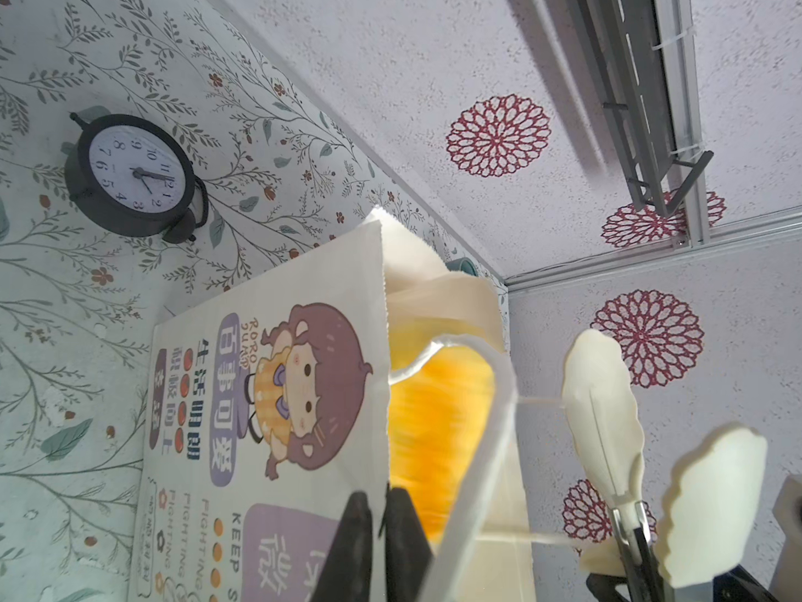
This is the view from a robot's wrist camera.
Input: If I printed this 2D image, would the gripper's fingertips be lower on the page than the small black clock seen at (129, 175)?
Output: Yes.
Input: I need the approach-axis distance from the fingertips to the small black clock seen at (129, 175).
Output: 260 millimeters.
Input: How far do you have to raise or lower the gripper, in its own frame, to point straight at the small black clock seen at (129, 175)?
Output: 37 millimeters up.
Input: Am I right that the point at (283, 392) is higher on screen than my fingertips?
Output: Yes.
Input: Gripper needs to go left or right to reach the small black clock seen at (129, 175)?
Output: Left.
